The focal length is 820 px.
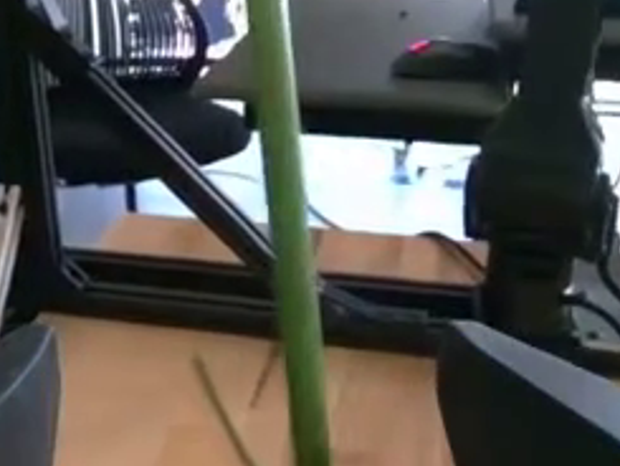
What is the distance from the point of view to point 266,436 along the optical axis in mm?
509

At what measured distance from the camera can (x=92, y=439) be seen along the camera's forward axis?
496 mm

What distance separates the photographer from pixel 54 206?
23.14 inches

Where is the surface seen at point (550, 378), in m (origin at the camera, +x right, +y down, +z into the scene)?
(0.025, 0.015, 0.091)

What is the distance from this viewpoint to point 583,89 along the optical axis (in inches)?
20.07

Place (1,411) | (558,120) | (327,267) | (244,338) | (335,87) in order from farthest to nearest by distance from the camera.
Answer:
(335,87)
(327,267)
(244,338)
(558,120)
(1,411)

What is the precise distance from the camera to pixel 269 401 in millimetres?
539

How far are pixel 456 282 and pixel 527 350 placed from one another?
1.915ft

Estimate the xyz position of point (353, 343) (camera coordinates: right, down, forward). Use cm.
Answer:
(2.8, 7.8, 59.7)

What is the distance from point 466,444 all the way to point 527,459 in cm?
1.4

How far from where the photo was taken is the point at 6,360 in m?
0.088

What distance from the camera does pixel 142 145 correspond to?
54.8 cm

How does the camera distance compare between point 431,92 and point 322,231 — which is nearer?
point 322,231

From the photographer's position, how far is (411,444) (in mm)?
510

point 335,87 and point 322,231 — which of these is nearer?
point 322,231

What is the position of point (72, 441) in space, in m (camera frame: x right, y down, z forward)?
(-0.147, 0.129, 0.493)

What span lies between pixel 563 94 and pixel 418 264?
0.744 ft

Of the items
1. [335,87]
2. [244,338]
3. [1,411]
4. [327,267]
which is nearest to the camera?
[1,411]

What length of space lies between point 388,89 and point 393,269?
0.310 metres

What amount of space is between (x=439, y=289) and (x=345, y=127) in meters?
0.344

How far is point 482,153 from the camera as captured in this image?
1.759 feet

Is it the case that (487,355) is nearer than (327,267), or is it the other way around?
(487,355)

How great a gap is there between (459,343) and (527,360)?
10 mm
